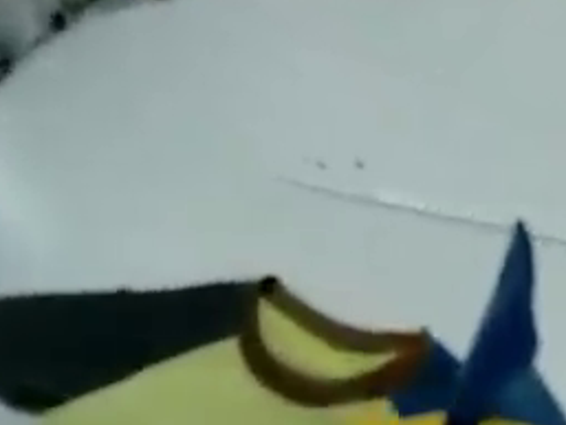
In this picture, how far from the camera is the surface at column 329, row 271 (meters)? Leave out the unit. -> 0.330
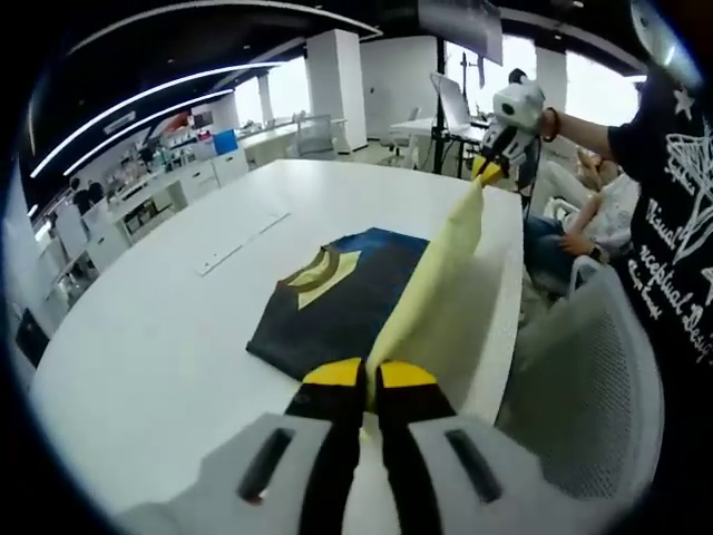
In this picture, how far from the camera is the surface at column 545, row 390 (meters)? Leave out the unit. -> 0.181
